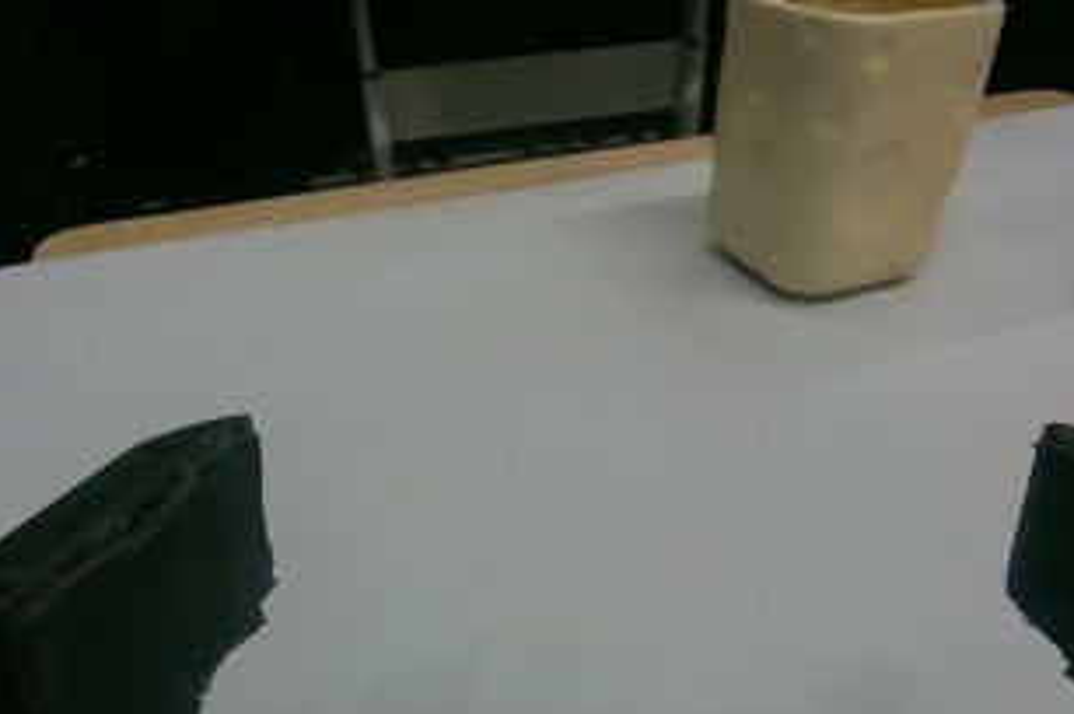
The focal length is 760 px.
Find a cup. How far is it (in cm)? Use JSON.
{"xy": [851, 75], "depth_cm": 26.3}
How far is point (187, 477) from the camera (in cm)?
7.5
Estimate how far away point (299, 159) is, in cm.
157.0
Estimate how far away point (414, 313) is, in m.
0.315
